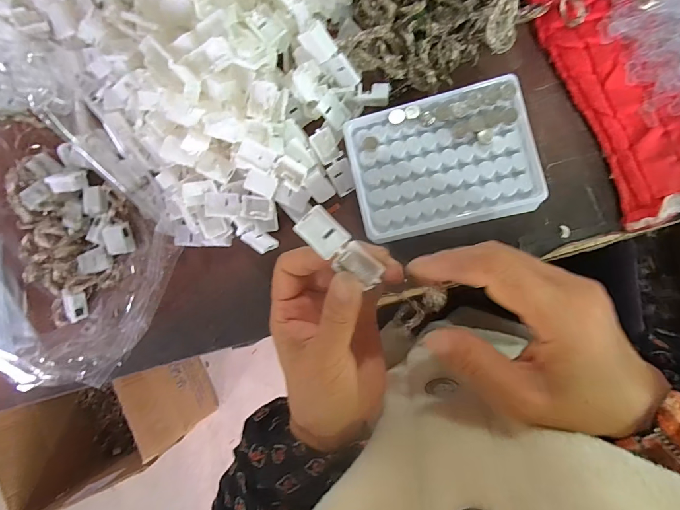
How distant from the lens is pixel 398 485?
8.48 inches

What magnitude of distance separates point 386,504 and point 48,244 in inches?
14.04

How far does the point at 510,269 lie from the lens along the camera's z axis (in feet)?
0.59

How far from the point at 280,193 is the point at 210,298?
0.12 m

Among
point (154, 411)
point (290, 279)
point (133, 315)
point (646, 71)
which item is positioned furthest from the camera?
point (154, 411)

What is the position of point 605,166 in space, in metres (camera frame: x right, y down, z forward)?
(0.203, -0.068, 0.283)

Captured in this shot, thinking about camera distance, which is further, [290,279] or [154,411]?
[154,411]

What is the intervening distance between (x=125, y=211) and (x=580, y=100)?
0.39 meters

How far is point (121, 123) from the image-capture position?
0.32m

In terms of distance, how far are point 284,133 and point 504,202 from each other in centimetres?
17.8

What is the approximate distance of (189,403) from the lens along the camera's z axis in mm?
994

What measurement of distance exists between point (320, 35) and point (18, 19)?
284mm

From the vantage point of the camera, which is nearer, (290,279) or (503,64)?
(290,279)

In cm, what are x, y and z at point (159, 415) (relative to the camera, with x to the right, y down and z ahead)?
(-42.6, 37.7, 89.0)

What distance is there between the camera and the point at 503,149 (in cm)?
27.1

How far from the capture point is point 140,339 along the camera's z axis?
13.50 inches

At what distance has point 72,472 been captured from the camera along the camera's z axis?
3.416ft

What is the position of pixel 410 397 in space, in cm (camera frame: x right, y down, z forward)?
(5.3, 10.6, 28.2)

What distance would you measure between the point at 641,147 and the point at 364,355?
25.5 cm

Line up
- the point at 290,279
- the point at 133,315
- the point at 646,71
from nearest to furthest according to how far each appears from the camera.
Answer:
the point at 290,279, the point at 646,71, the point at 133,315

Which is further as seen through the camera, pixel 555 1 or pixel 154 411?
pixel 154 411

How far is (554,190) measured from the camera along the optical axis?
0.952 feet

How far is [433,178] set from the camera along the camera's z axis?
0.28m
